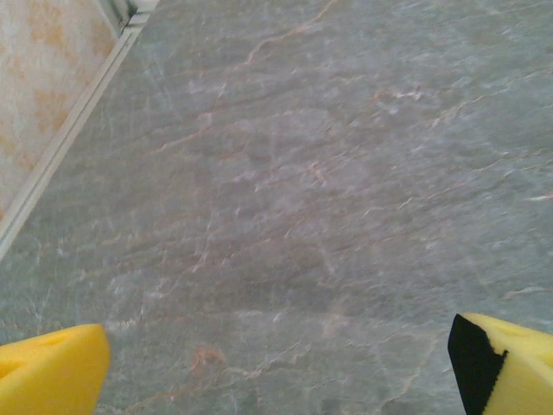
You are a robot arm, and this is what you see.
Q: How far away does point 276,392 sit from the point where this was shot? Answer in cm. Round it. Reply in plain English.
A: 17 centimetres or so.
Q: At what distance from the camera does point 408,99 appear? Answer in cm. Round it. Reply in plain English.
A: Roughly 27 centimetres.
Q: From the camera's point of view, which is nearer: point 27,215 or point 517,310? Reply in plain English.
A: It's point 517,310.
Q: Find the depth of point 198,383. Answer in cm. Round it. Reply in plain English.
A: The camera is 18 centimetres from point 198,383.
